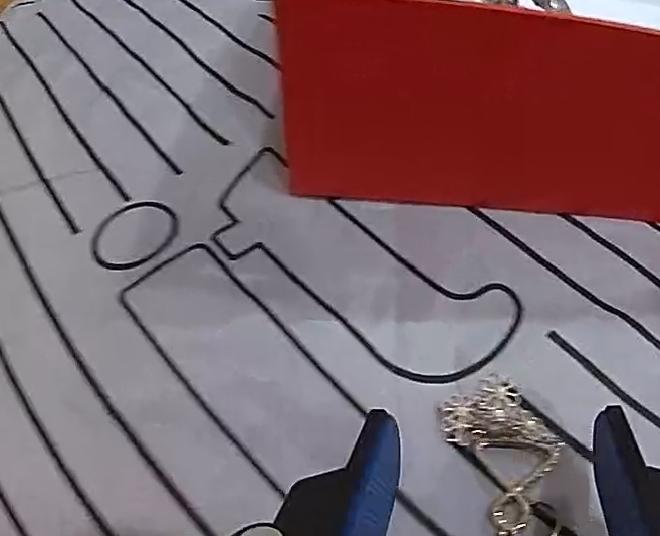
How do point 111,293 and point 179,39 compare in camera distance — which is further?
point 179,39

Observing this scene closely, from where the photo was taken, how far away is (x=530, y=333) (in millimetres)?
148

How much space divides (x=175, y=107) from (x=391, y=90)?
0.318 ft

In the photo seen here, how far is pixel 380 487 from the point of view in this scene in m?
0.101

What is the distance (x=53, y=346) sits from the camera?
0.153 metres

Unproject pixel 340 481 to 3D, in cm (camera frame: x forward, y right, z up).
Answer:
(9.4, 0.0, -3.3)

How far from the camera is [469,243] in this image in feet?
0.546

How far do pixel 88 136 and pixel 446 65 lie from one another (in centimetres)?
13.1

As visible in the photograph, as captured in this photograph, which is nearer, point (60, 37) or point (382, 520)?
point (382, 520)

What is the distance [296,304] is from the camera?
0.158 meters

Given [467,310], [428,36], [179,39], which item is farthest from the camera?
[179,39]

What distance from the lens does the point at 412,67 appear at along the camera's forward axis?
13.9cm

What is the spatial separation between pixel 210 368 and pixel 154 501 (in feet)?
0.116

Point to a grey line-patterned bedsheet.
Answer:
(40, 372)

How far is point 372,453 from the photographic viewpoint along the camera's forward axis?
103 millimetres

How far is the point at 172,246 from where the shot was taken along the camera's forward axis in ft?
0.562

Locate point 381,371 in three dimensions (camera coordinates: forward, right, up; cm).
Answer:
(14.5, 1.2, -2.4)

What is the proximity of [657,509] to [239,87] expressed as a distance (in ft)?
0.622
